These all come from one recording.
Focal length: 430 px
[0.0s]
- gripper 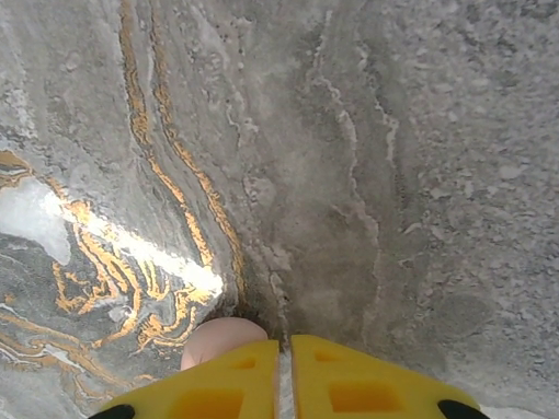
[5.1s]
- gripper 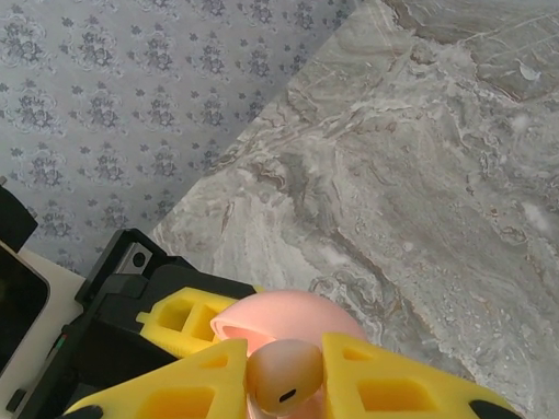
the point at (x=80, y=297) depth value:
16.0 cm.
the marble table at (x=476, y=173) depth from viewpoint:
42.8 cm.
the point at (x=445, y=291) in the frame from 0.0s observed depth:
9.1 cm.
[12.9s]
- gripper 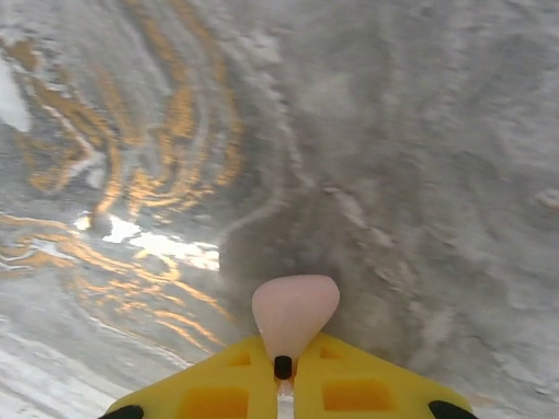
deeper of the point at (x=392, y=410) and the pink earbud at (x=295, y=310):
The pink earbud at (x=295, y=310).
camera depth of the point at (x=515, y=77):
7.0 cm.
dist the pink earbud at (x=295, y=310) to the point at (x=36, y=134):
6.3 cm.
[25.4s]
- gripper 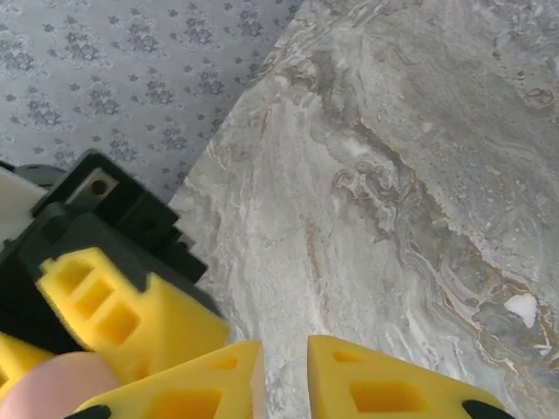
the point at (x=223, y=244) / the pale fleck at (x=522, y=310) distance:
37.0 cm.
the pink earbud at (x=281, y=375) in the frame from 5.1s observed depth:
8.4 cm.
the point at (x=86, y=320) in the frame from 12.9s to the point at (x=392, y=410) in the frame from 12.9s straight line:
7.3 cm.
